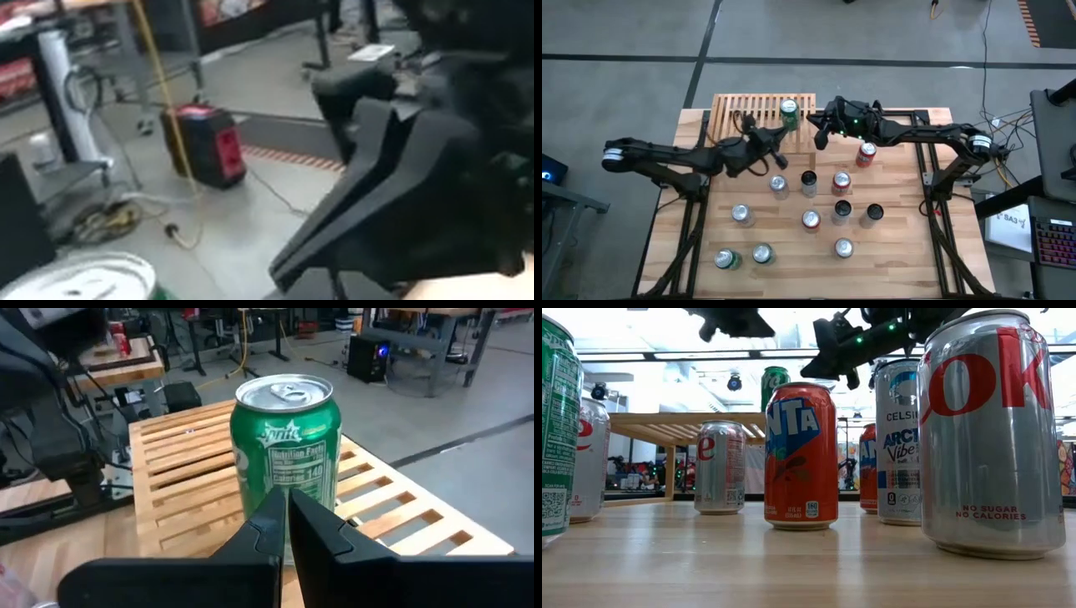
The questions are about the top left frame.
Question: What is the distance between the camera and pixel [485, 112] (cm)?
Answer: 20 centimeters.

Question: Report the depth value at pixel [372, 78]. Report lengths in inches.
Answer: 10 inches.

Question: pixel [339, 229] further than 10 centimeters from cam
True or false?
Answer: True.

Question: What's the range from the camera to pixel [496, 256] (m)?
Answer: 0.20 meters.

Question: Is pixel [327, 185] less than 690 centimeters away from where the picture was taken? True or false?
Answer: True.

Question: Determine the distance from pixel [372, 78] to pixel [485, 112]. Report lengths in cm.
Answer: 7 centimeters.

